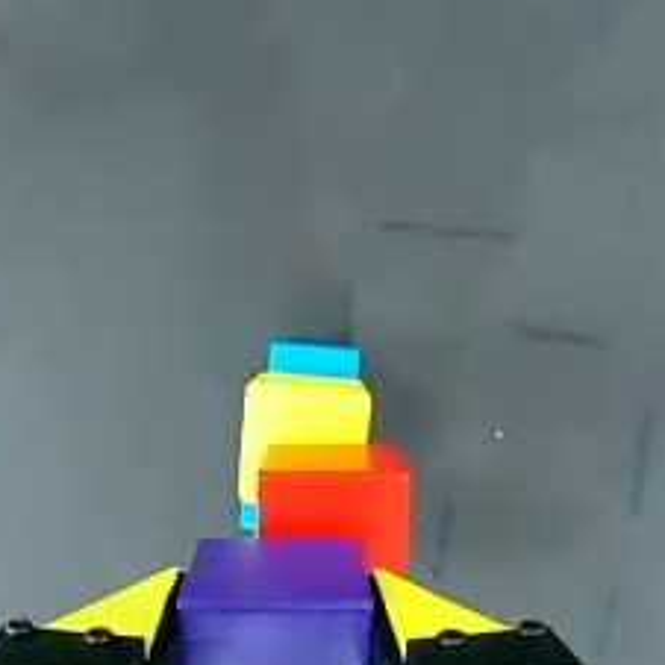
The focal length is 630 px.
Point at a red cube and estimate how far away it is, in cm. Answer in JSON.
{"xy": [348, 492], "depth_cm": 12.0}
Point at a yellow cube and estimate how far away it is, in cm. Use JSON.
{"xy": [289, 404], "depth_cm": 14.9}
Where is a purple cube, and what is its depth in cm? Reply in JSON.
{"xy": [275, 610], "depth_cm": 8.7}
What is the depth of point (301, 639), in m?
0.087
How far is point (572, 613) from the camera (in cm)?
23.6
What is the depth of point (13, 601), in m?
0.256
